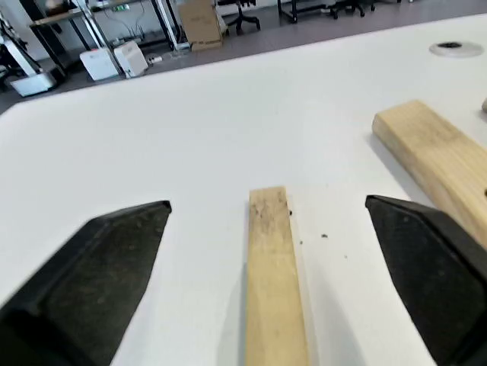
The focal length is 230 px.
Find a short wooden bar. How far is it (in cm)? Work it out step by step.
Position in the image: (275, 297)
Edges: (247, 276), (298, 276)
Size in pixels = 298 - 247 = 51 px
Physical size: about 2.7 cm
Distance from the camera = focal length * physical size / size in pixels = 230 * 2.7 / 51 = 12.2 cm
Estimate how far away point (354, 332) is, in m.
0.116
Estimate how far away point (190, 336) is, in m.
0.128
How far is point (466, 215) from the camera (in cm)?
13.5
